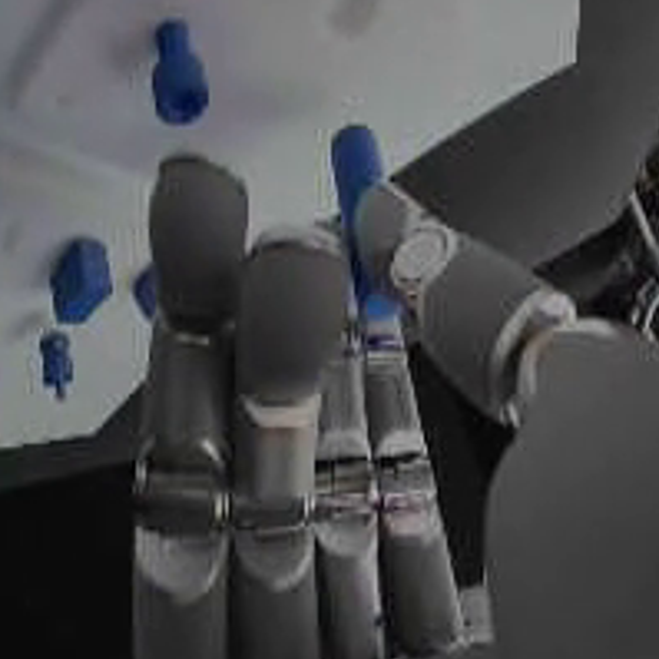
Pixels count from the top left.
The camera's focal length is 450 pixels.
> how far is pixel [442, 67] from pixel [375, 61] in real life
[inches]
1.3 inches
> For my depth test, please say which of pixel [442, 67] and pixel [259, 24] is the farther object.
pixel [442, 67]
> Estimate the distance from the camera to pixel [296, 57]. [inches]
5.3 inches
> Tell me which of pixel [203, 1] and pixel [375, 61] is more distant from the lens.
pixel [375, 61]
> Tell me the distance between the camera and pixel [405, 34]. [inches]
5.7 inches
